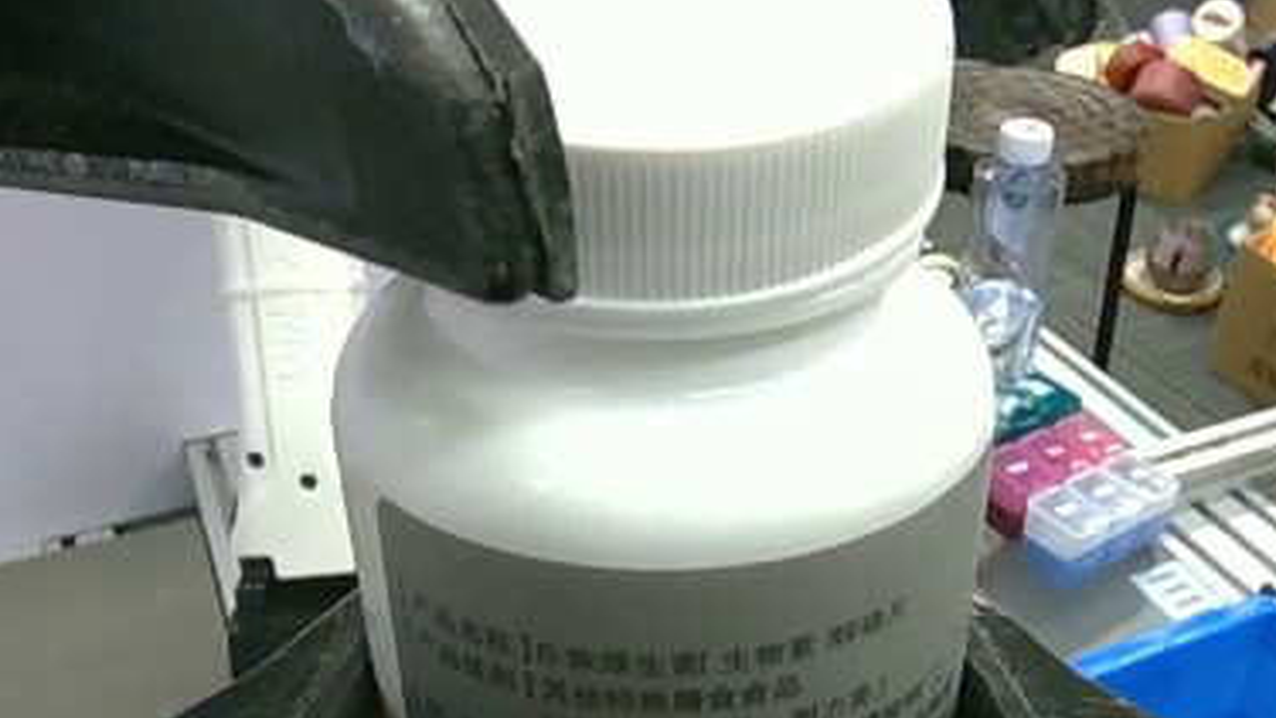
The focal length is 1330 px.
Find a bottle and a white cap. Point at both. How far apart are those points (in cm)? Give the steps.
Bottle: at (665, 508), depth ~ 8.2 cm
White cap: at (750, 59), depth ~ 7.8 cm
Difference in the image plane ~ 2.7 cm
Depth difference = 8.2 - 7.8 = 0.4 cm
Total distance = sqrt(difference in the image plane**2 + depth difference**2) = sqrt(2.7**2 + 0.4**2) = 2.7 cm
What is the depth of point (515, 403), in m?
0.085
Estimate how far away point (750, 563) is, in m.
0.085
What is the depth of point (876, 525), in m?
0.087
